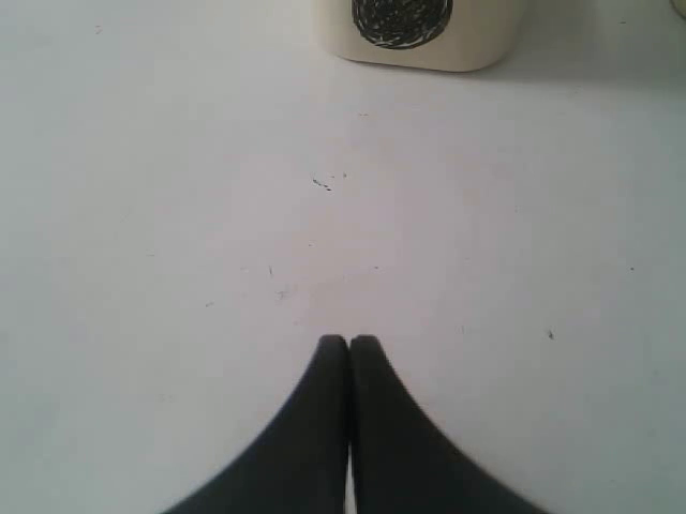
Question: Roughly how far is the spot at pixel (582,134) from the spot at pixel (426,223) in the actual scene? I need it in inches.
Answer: approx. 5.5in

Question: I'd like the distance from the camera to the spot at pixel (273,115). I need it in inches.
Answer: approx. 14.4in

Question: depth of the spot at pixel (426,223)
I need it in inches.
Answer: approx. 11.8in

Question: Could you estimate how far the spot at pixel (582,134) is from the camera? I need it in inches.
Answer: approx. 14.0in

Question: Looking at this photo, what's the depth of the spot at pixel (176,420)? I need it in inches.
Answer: approx. 8.7in

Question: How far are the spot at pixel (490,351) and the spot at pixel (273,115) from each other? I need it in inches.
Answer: approx. 8.5in

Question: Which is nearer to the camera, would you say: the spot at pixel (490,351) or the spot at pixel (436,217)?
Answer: the spot at pixel (490,351)

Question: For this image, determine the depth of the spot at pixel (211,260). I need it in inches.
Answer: approx. 11.0in

